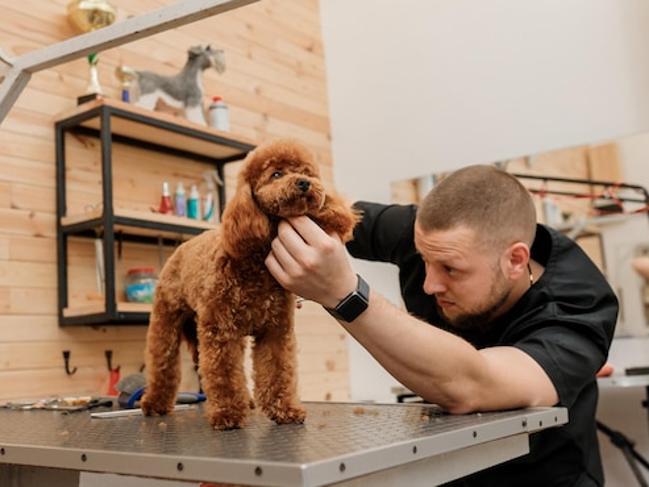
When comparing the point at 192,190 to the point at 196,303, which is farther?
the point at 192,190

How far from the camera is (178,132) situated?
2667 millimetres

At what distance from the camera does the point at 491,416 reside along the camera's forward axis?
3.39 ft

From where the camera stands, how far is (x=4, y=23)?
8.00 ft

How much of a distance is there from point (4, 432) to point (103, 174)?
1.32m

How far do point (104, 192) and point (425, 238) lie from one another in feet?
4.49

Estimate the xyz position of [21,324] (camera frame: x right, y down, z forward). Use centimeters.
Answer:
(-102, 27, 232)

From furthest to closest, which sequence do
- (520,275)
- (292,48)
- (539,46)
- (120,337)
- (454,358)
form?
(292,48) → (539,46) → (120,337) → (520,275) → (454,358)

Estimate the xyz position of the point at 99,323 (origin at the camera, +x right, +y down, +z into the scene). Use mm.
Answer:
(-774, 274, 2374)

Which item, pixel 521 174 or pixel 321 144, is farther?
pixel 321 144

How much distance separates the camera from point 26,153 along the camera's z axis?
2.43m

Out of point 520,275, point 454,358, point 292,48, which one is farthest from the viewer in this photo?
point 292,48

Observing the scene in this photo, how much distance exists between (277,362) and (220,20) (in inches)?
104

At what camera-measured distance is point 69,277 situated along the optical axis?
8.14ft

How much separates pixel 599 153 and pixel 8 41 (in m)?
2.35

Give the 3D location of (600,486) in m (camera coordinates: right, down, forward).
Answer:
(0.53, 0.47, 1.36)

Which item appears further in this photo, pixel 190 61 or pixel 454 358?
pixel 190 61

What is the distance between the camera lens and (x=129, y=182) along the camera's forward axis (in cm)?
275

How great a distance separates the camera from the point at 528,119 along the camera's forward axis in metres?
3.17

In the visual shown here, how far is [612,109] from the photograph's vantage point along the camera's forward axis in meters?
2.96

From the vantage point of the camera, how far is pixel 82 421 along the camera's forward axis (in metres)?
1.29

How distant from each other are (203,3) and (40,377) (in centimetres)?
162

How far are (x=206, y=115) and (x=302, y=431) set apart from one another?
231cm
